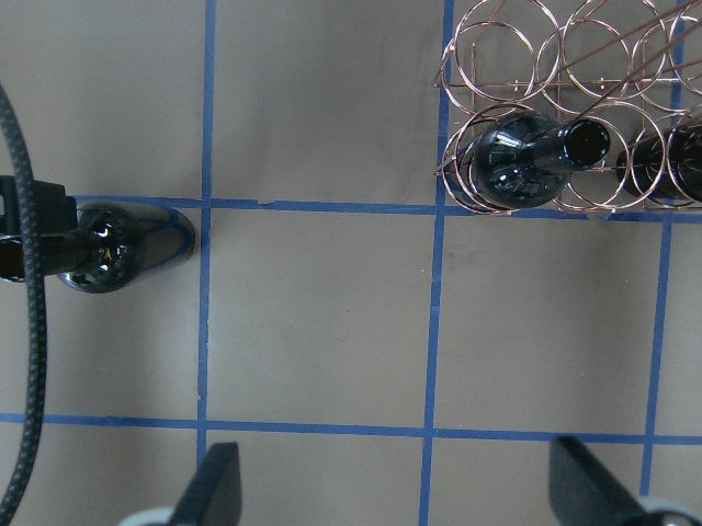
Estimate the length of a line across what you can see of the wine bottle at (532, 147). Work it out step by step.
Physical span ≈ 6.4 cm
Endpoints: (507, 115), (562, 186)
Apparent span = √((562 - 507)² + (186 - 115)²) = 90 px
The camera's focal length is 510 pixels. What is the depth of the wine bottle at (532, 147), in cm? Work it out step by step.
Depth = focal length · physical span / apparent span = 510 · 6.4 / 90 = 36.3 cm
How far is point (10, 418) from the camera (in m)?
0.549
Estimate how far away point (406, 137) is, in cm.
52.3
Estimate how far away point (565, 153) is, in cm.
27.4
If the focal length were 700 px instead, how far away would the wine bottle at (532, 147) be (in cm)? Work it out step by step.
Depth = focal length · physical span / apparent span = 700 · 6.4 / 90 = 49.8 cm
